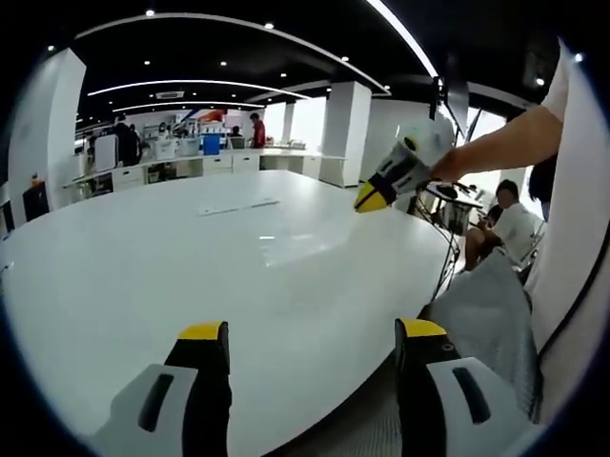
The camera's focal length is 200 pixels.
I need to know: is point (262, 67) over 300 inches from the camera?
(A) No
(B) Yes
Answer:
A
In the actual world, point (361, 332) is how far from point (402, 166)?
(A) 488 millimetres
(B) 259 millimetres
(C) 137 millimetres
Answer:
B
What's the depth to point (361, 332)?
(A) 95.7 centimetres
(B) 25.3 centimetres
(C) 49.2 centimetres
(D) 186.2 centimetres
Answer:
B
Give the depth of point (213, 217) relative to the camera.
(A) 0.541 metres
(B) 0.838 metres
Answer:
A
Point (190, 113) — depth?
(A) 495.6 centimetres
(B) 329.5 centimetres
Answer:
A
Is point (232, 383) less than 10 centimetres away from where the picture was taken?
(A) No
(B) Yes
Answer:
A
